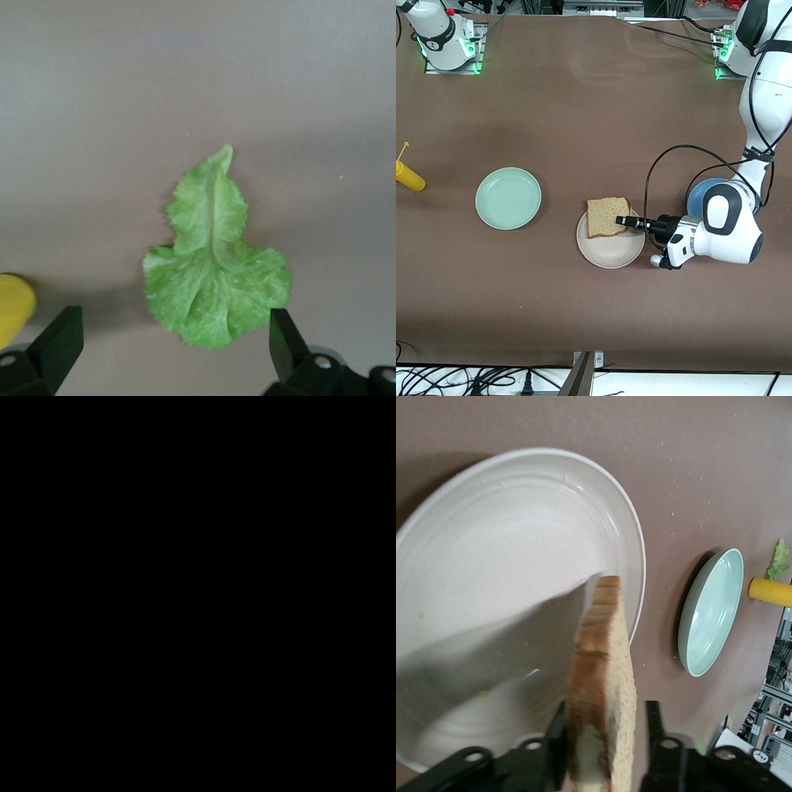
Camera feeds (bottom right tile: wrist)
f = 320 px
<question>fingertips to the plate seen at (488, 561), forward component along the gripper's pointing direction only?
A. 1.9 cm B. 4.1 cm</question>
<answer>A</answer>
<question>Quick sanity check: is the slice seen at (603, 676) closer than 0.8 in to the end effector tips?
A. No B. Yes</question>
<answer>A</answer>
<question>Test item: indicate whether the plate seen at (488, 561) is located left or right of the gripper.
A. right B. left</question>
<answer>B</answer>
